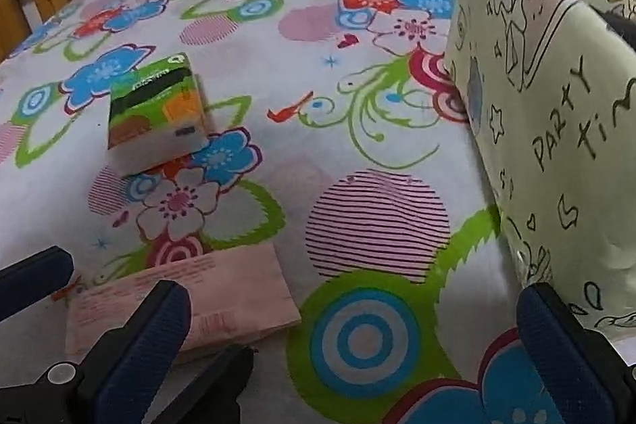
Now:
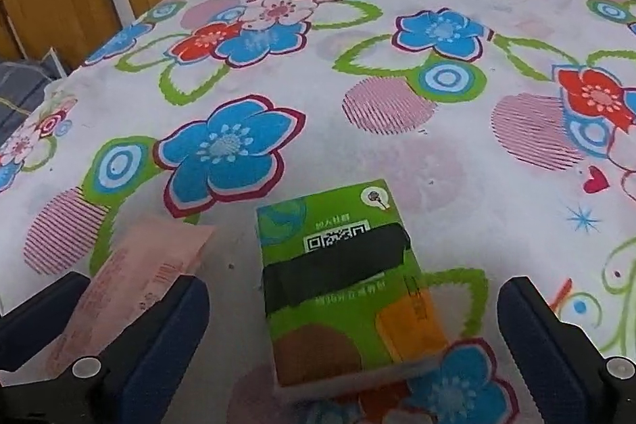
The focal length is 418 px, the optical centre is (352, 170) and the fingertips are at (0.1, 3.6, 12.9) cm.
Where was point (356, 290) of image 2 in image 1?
[155, 98]
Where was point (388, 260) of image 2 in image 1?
[174, 81]
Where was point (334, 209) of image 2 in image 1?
[152, 70]
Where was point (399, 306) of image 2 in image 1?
[175, 98]
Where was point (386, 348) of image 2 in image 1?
[165, 117]
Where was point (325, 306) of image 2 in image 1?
[137, 108]
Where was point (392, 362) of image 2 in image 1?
[167, 122]
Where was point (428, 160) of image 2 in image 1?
[228, 51]
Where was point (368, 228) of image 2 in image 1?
[168, 71]
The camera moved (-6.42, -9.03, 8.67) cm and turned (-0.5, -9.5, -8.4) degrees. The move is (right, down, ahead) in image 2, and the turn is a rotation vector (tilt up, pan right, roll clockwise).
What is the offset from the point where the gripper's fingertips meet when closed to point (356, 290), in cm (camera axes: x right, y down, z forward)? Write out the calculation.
In image 1: (155, 98)
Lens distortion: too large to triangulate
Depth ≈ 12.8 cm
Right of the camera = (x − centre x) × depth / focal length = (356 − 352) × 12.8 / 418 = 0.1 cm
Down from the camera = (y − centre y) × depth / focal length = (290 − 170) × 12.8 / 418 = 3.7 cm
Offset = (right, down, depth) − fingertips = (0.1, 3.7, 12.8) − (0.1, 3.6, 12.9) = (0.0, 0.1, -0.1) cm
Would closing now pinch that exact spot? yes
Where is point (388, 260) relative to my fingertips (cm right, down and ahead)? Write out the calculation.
In image 1: (174, 81)
Lens distortion: too large to triangulate
Depth ≈ 13.3 cm
Right of the camera = (x − centre x) × depth / focal length = (388 − 352) × 13.3 / 418 = 1.1 cm
Down from the camera = (y − centre y) × depth / focal length = (260 − 170) × 13.3 / 418 = 2.9 cm
Offset = (right, down, depth) − fingertips = (1.1, 2.9, 13.3) − (0.1, 3.6, 12.9) = (1.0, -0.7, 0.4) cm
Would closing now pinch that exact spot? maybe
